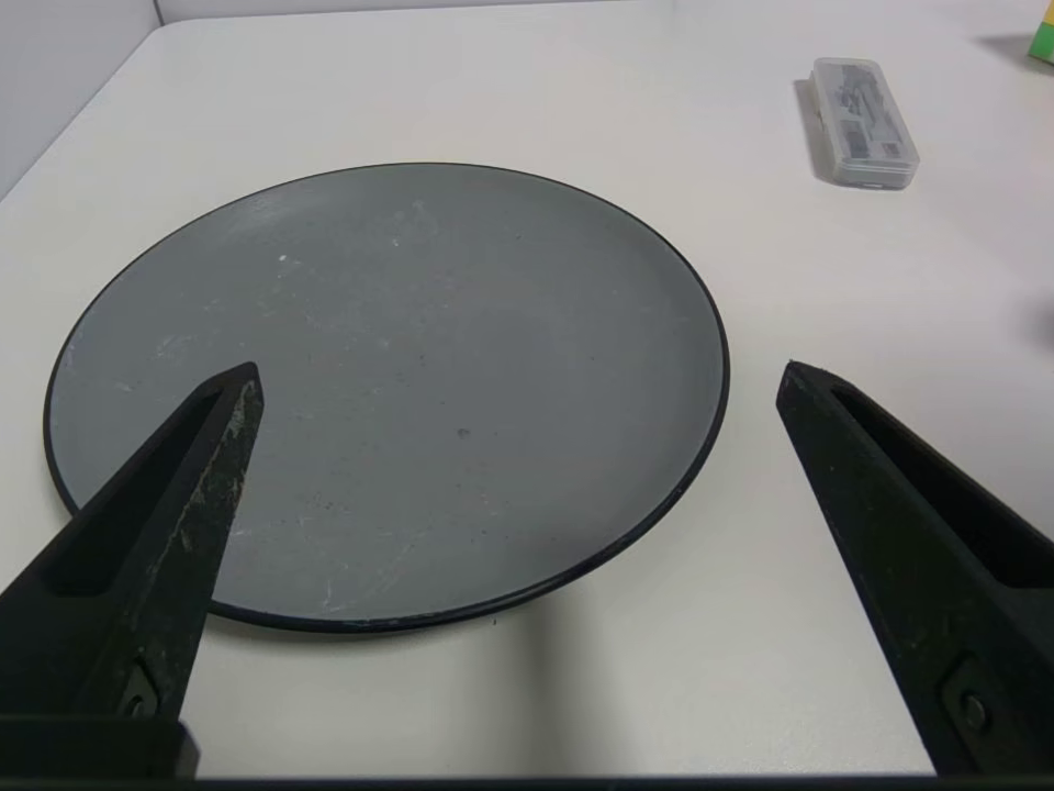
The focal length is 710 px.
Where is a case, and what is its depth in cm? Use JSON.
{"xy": [862, 123], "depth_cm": 35.7}
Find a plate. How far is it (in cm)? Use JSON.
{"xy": [123, 298], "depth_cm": 26.4}
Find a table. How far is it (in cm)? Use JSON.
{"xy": [528, 67], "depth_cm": 45.5}
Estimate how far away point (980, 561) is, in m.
0.079
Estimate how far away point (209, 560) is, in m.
0.092
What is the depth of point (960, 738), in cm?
7.7
